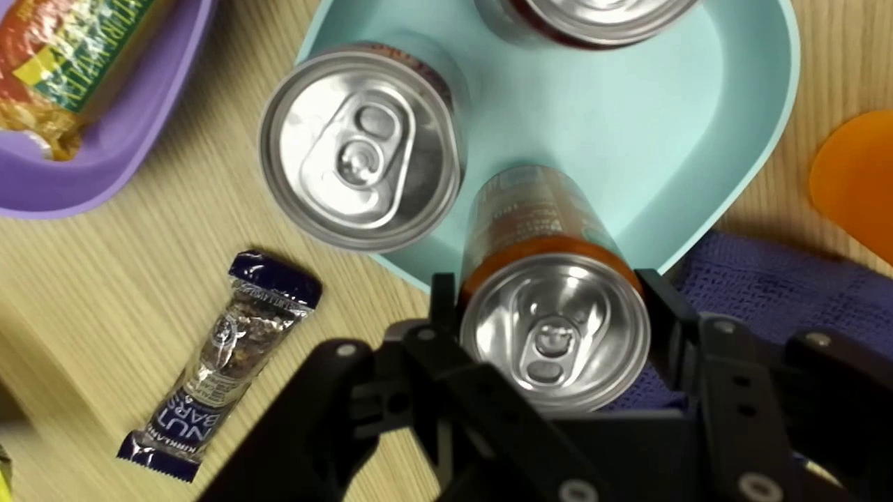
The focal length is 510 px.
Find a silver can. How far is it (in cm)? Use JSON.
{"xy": [361, 130], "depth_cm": 13.2}
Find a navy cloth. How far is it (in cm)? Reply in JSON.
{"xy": [758, 281], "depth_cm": 24.6}
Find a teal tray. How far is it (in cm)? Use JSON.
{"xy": [656, 116], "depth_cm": 23.6}
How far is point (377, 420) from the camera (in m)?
0.11
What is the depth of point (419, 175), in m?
0.14
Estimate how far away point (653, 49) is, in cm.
22.4
